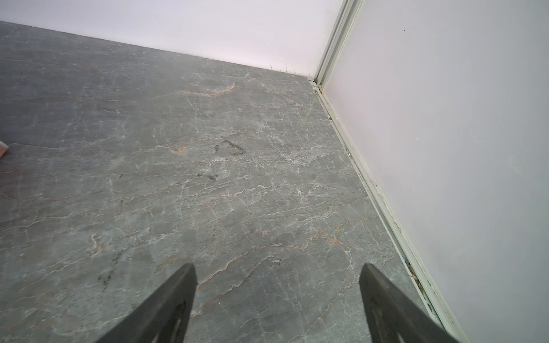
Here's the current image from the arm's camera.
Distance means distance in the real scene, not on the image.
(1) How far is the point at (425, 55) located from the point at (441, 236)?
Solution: 28.7 cm
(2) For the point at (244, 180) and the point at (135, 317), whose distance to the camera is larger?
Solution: the point at (244, 180)
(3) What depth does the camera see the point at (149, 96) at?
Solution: 34.8 cm
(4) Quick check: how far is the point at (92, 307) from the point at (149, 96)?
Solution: 30.3 cm
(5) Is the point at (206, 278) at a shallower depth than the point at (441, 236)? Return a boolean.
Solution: true
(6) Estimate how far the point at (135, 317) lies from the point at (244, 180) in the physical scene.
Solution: 22.6 cm
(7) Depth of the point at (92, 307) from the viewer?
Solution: 16.8 cm
